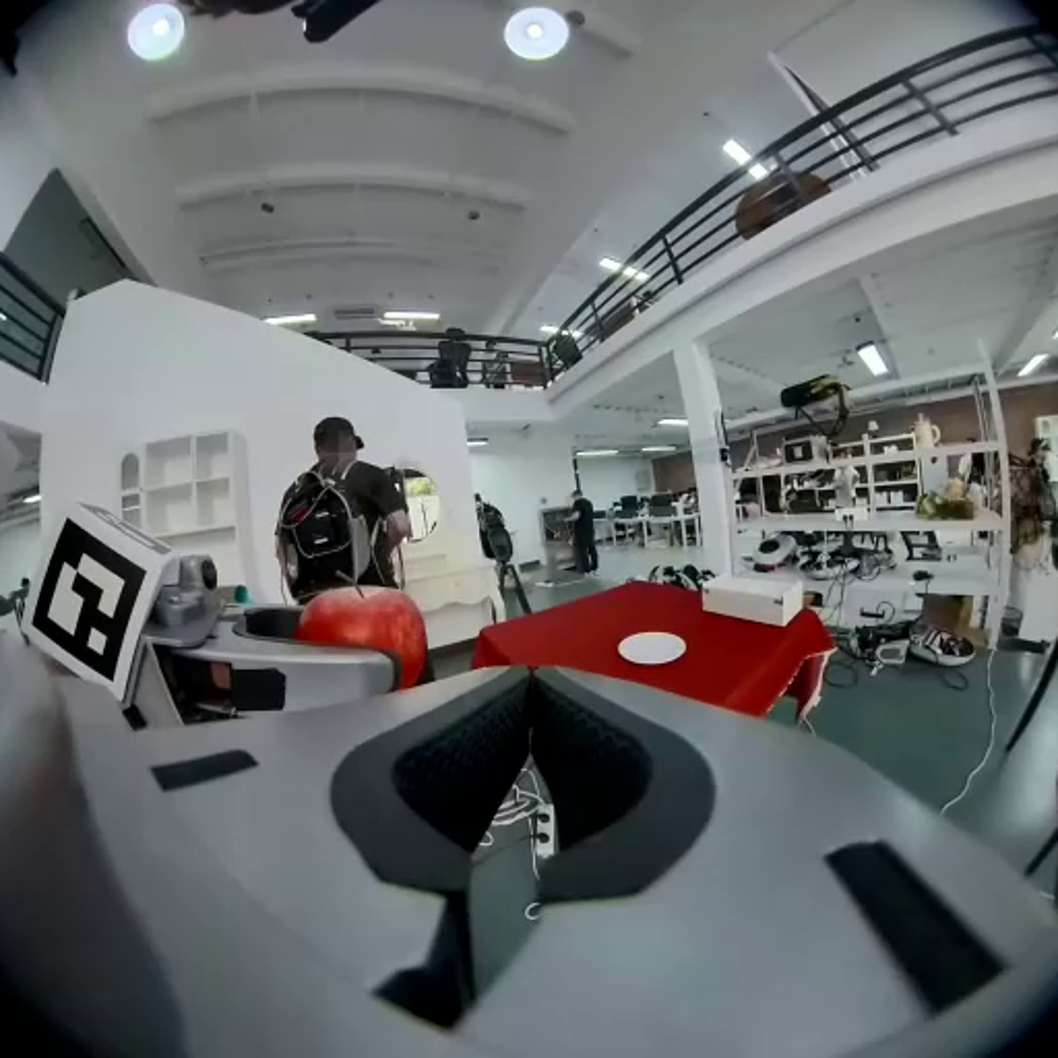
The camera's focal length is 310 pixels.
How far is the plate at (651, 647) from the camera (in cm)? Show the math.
Real span: about 15.3 cm
Opposite edges: (618, 648), (685, 648)
Span in the image = 685 - 618 = 67 px
Depth = focal length * real span / span in the image = 310 * 15.3 / 67 = 70.8 cm
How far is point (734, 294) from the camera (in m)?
1.876
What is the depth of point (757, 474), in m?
2.162
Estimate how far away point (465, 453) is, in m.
2.545
